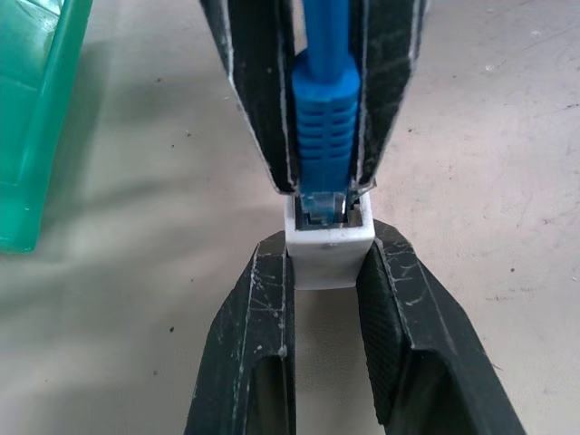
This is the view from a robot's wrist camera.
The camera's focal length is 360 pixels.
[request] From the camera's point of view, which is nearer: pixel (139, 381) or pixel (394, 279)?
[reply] pixel (394, 279)
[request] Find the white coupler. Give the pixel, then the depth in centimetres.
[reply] (328, 243), 7.5 centimetres
